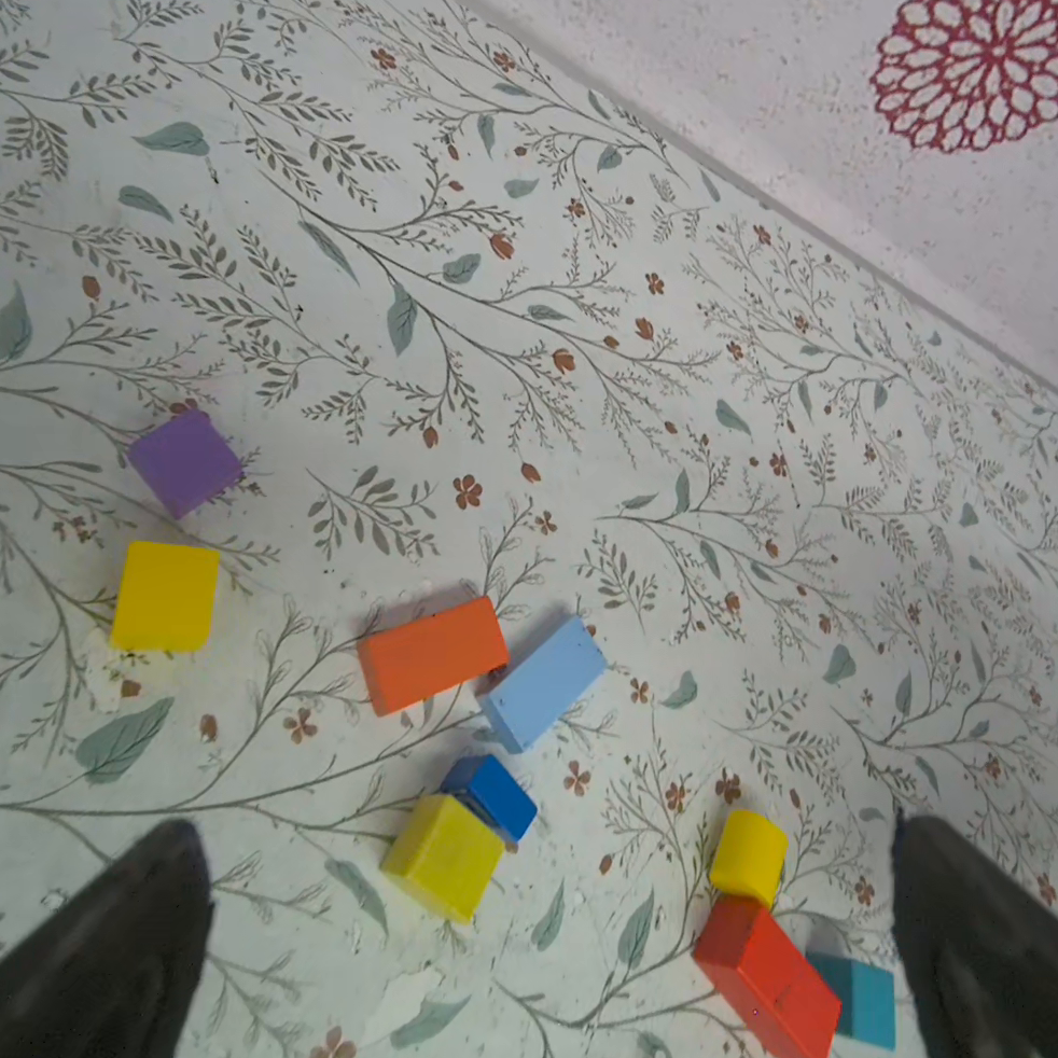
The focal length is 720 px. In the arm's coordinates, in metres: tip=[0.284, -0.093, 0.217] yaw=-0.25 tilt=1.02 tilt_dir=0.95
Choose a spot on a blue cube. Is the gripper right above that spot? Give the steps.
Blue cube: pixel (478, 781)
Going straight down, the gripper lands at: (241, 838)
Error right in the image ~ 0.079 m
Error up in the image ~ 0.018 m
Image right, in the arm's axes = (cos(yaw), sin(yaw)) = (cos(-0.25), sin(-0.25)) = (0.969, -0.247)
Image up, in the arm's axes = (-sin(yaw), cos(yaw)) = (0.247, 0.969)
Move = error right * image right + error up * image up = 0.079 * (0.969, -0.247) + 0.018 * (0.247, 0.969) = (0.081, -0.002) m
New position = tip + move = (0.284, -0.093) + (0.081, -0.002) = (0.365, -0.095) m
Distance to move = sqrt(0.081**2 + (-0.002)**2) = 0.081 m
Lined up (within 0.02 m)? 0.081 >= 0.02, so no
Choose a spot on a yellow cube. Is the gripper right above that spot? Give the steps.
Yellow cube: pixel (442, 858)
Going straight down, the gripper lands at: (241, 838)
Error right in the image ~ 0.066 m
Error up in the image ~ -0.006 m
Image right, in the arm's axes = (cos(yaw), sin(yaw)) = (cos(-0.25), sin(-0.25)) = (0.969, -0.247)
Image up, in the arm's axes = (-sin(yaw), cos(yaw)) = (0.247, 0.969)
Move = error right * image right + error up * image up = 0.066 * (0.969, -0.247) + (-0.006) * (0.247, 0.969) = (0.062, -0.022) m
New position = tip + move = (0.284, -0.093) + (0.062, -0.022) = (0.346, -0.115) m
Distance to move = sqrt(0.062**2 + (-0.022)**2) = 0.066 m
Lined up (within 0.02 m)? 0.066 >= 0.02, so no
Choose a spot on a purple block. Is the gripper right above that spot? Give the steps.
Purple block: pixel (183, 458)
Going straight down, the gripper lands at: (241, 838)
Error right in the image ~ -0.046 m
Error up in the image ~ 0.126 m
Image right, in the arm's axes = (cos(yaw), sin(yaw)) = (cos(-0.25), sin(-0.25)) = (0.969, -0.247)
Image up, in the arm's axes = (-sin(yaw), cos(yaw)) = (0.247, 0.969)
Move = error right * image right + error up * image up = -0.046 * (0.969, -0.247) + 0.126 * (0.247, 0.969) = (-0.013, 0.133) m
New position = tip + move = (0.284, -0.093) + (-0.013, 0.133) = (0.271, 0.040) m
Distance to move = sqrt((-0.013)**2 + 0.133**2) = 0.134 m
Lined up (within 0.02 m)? 0.134 >= 0.02, so no
